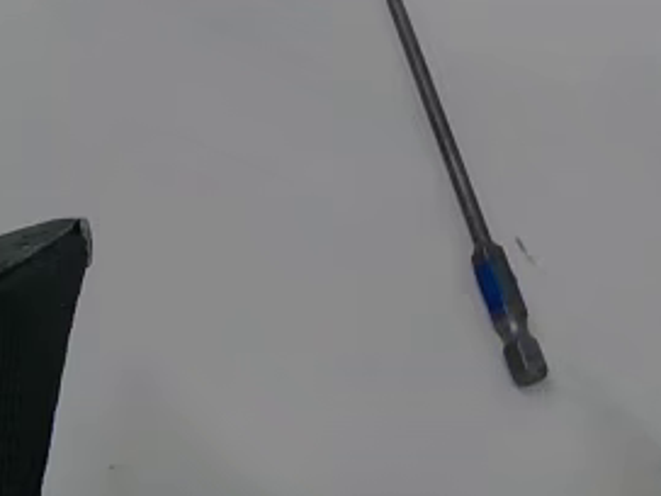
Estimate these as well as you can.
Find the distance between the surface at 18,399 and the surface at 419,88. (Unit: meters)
I'd say 0.135 m.
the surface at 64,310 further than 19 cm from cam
No.
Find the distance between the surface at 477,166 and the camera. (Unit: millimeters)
Depth: 192 mm.
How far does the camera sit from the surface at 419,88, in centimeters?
Looks like 20.0 cm.
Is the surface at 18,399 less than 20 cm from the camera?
Yes.
